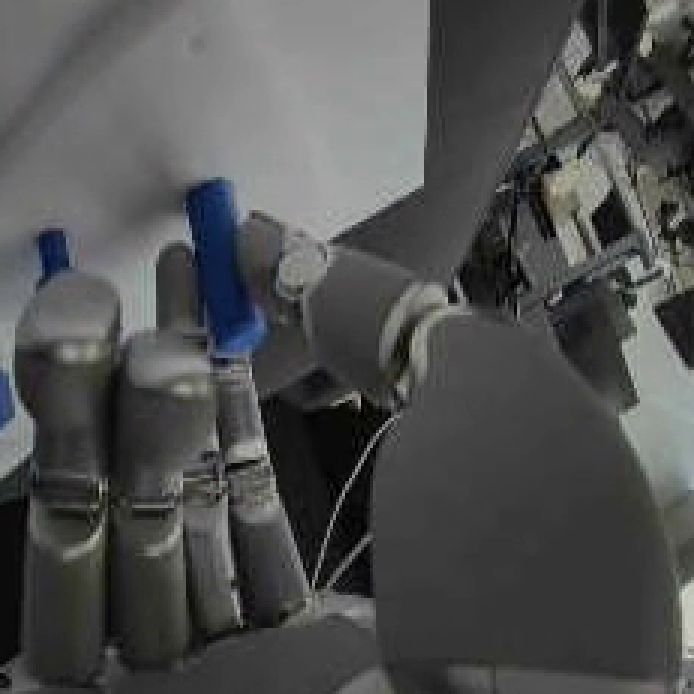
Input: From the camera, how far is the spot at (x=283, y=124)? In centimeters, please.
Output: Its depth is about 12.3cm.
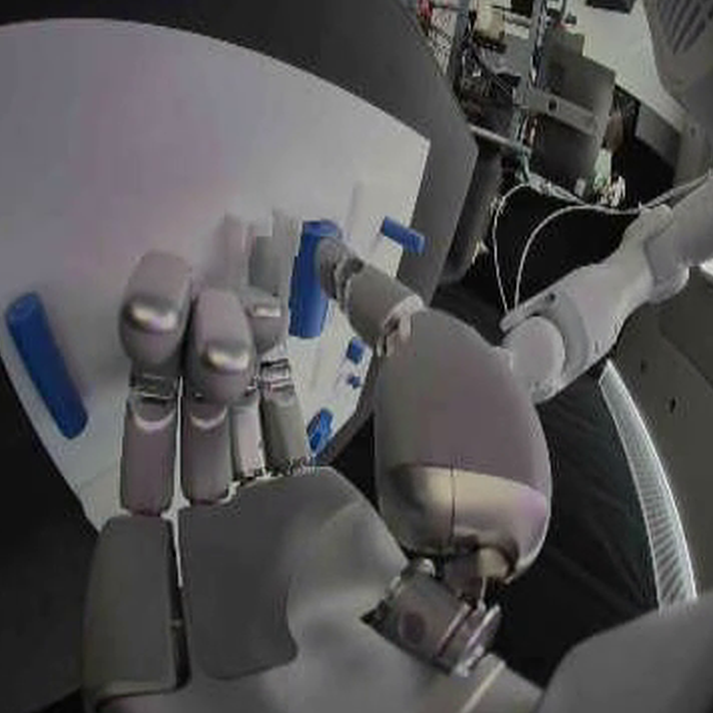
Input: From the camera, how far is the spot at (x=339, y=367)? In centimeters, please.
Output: Its depth is about 33.4cm.
